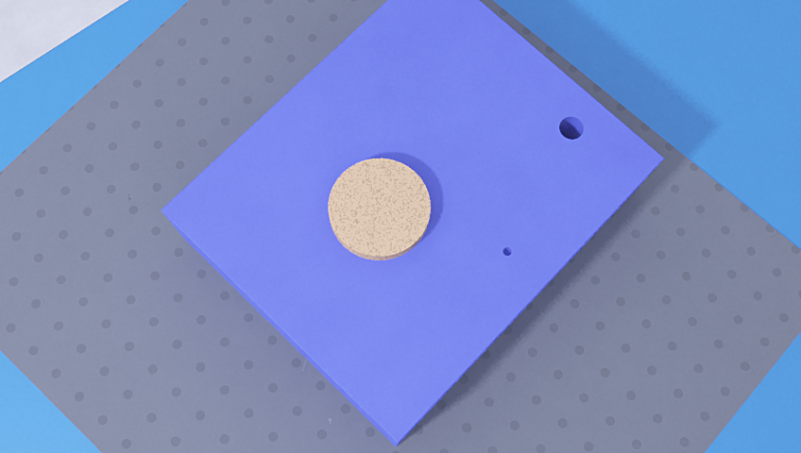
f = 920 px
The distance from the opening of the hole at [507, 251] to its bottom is 0.3 centimetres.
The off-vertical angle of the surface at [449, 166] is 90 deg.
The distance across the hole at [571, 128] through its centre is 1.2 centimetres.
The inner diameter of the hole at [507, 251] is 0.4 centimetres.
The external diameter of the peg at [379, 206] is 4.8 centimetres.
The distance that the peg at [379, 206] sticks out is 0.9 centimetres.
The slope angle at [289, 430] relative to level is 0 deg.
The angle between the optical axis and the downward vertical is 15 deg.
